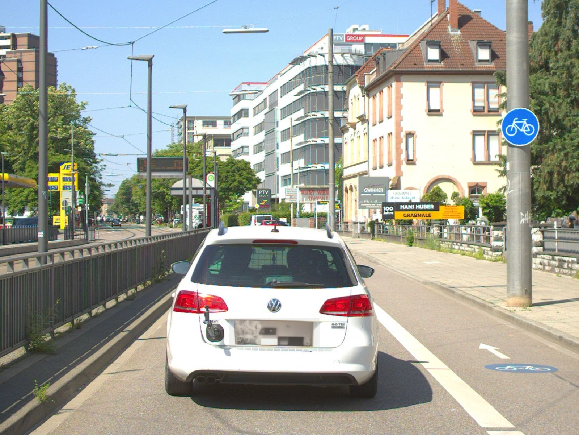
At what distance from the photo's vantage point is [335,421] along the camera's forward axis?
9621mm

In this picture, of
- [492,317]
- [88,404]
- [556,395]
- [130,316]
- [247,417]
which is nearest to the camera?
[247,417]

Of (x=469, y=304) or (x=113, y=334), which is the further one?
(x=469, y=304)

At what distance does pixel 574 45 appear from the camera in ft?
151

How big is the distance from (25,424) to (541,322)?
36.0 ft

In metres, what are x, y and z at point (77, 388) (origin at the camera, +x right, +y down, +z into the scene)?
(-1.79, 1.44, 10.53)

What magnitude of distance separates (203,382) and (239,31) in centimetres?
3861

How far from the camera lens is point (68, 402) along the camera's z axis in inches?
389

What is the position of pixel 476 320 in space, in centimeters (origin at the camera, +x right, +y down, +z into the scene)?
(291, 160, 1928)

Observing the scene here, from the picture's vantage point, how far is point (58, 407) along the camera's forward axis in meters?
9.58

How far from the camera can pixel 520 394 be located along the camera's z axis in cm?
1133

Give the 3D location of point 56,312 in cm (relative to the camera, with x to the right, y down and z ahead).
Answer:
(-253, 102, 1350)

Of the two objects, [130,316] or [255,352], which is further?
[130,316]

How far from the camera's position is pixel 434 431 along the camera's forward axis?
9.41 meters

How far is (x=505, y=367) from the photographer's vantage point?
13.3 meters

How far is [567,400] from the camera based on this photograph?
10931 mm

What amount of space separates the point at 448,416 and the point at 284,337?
169 centimetres

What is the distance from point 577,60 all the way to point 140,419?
1470 inches

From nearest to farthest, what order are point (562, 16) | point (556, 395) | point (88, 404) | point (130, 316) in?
point (88, 404), point (556, 395), point (130, 316), point (562, 16)

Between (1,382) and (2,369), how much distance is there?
5.4 inches

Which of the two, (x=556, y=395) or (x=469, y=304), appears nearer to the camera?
(x=556, y=395)

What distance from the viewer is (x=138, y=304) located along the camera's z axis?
2027 cm

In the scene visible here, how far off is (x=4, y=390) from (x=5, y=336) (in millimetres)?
917
